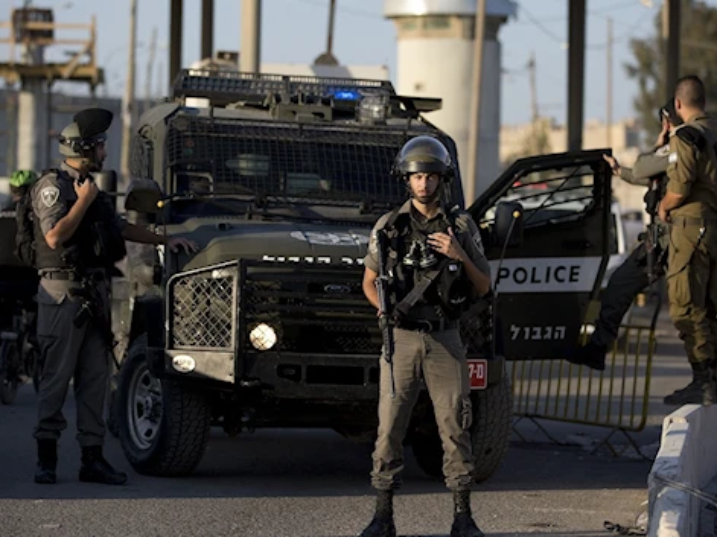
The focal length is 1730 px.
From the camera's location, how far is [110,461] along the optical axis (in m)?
11.1

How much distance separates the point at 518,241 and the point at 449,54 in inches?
1301

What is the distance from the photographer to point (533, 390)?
16996mm

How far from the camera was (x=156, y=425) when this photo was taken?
34.0 ft

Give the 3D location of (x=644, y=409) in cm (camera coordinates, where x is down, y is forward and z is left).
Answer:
(100, 1220, -201)

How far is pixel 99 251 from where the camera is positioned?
9920 mm

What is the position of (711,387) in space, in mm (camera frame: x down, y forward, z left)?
(757, 11062, -2253)

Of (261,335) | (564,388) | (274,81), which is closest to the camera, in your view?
(261,335)

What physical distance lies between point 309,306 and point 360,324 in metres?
0.31

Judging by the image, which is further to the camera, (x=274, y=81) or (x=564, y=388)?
(x=564, y=388)

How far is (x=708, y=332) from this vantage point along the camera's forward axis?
11.2 m

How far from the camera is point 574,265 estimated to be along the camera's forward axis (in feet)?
39.4

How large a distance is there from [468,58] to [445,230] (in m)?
35.2

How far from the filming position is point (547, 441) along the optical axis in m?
13.3

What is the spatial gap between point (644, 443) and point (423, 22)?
31.3 meters

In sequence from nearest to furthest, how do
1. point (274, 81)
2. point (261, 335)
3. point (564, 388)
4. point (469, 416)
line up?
point (469, 416), point (261, 335), point (274, 81), point (564, 388)

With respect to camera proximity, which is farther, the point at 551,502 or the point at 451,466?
the point at 551,502

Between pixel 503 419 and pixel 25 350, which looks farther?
pixel 25 350

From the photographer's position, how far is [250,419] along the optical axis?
1018cm

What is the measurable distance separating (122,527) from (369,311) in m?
2.03

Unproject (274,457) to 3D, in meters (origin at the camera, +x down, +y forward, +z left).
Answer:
(1.28, 11.73, 0.57)

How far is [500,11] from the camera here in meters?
41.5

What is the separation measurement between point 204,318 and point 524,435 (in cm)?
446
